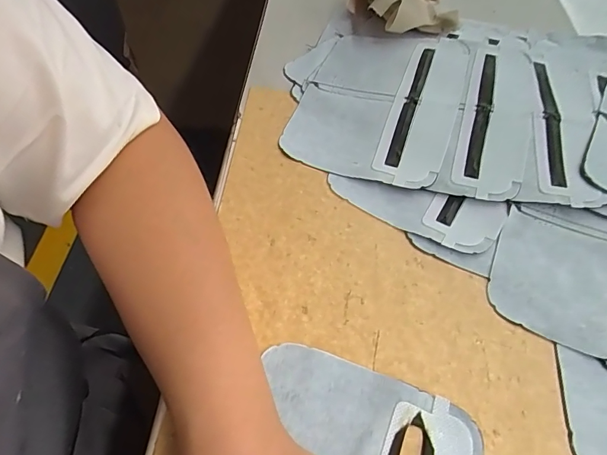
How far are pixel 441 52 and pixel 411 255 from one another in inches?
8.64

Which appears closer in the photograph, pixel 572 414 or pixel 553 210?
pixel 572 414

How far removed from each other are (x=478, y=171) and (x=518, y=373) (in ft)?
0.494

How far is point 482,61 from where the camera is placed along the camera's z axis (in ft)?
1.288

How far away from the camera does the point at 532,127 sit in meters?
0.345

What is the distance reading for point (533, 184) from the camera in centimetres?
32.1

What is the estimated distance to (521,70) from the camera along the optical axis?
0.386 m

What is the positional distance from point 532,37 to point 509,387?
368 mm

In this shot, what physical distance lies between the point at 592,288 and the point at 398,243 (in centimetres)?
12.6

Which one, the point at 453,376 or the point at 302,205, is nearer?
the point at 453,376

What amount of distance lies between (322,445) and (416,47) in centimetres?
35.5

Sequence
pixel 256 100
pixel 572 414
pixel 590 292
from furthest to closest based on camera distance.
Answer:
1. pixel 256 100
2. pixel 590 292
3. pixel 572 414

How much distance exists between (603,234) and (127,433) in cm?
35.9

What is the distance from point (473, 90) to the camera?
1.200ft

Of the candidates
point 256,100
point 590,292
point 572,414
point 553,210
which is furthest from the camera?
point 256,100

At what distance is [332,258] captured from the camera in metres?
0.293

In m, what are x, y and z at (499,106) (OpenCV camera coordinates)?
(0.160, -0.099, 0.353)

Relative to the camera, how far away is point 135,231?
0.231 metres

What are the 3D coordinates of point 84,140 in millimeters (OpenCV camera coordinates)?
(-113, -45, 223)

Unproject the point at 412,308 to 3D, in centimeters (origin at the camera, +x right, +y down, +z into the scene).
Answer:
(6.9, 5.2, 27.6)

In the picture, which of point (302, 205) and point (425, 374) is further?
point (302, 205)

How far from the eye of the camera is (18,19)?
178mm

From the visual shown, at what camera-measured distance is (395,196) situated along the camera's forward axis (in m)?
0.328
